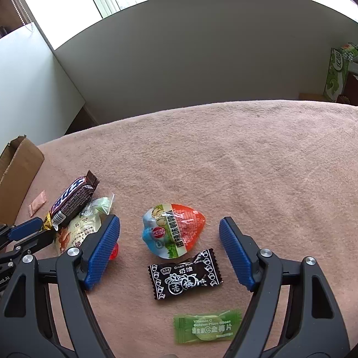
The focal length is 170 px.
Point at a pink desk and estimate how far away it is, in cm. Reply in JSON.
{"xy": [263, 170], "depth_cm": 13.3}
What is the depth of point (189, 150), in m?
0.17
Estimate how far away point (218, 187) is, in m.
0.14
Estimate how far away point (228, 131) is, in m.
0.17
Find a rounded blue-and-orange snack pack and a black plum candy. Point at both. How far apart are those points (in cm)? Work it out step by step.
Rounded blue-and-orange snack pack: pixel (172, 229), depth ≈ 11.5 cm
Black plum candy: pixel (185, 273), depth ≈ 10.2 cm
Offset in the image plane ≈ 3.1 cm
Depth offset = 11.5 - 10.2 = 1.3 cm
Straight-line distance = √(offset in the image plane² + depth offset²) = √(3.1² + 1.3²) = 3.4 cm
